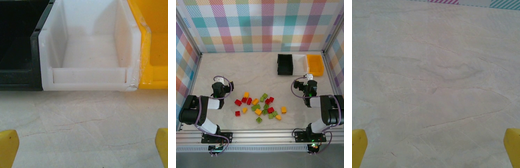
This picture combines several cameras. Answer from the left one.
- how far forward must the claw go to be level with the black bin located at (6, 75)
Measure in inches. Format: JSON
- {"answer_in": 3.8}
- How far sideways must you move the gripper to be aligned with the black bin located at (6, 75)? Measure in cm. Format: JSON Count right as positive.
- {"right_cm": -10.4}
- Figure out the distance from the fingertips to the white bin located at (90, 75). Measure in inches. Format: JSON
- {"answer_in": 3.6}
